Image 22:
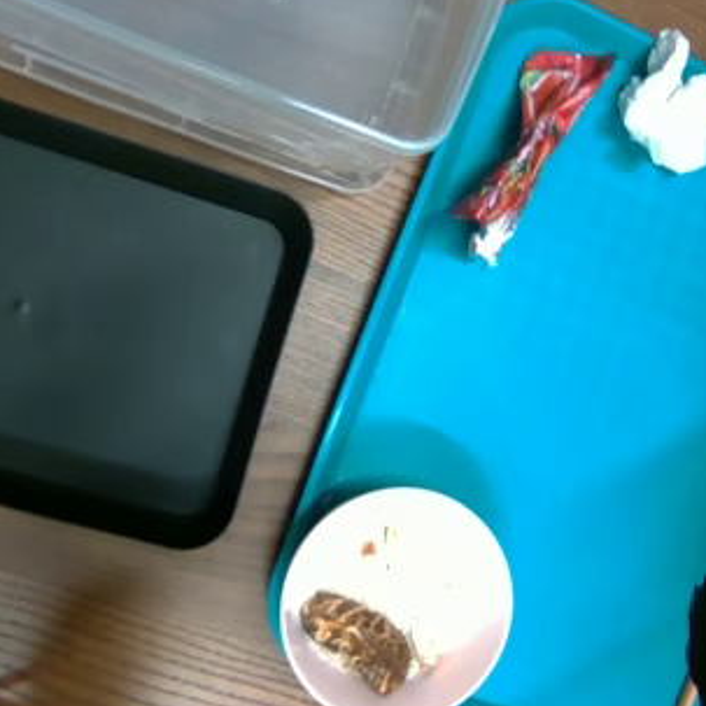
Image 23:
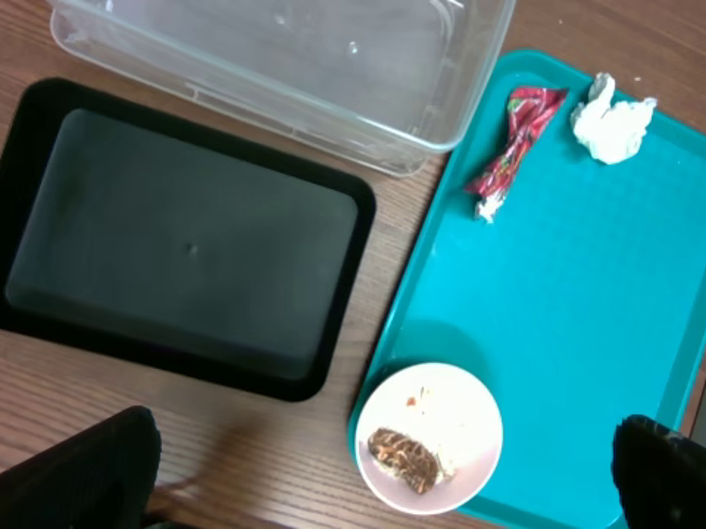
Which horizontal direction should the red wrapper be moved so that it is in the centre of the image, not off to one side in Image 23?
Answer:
Left
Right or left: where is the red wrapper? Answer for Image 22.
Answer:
Right
